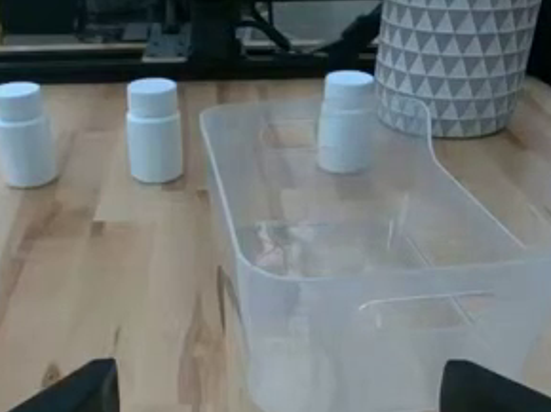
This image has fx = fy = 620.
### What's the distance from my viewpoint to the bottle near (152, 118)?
47.2 cm

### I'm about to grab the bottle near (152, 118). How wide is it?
4.0 cm

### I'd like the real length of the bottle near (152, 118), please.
8.2 cm

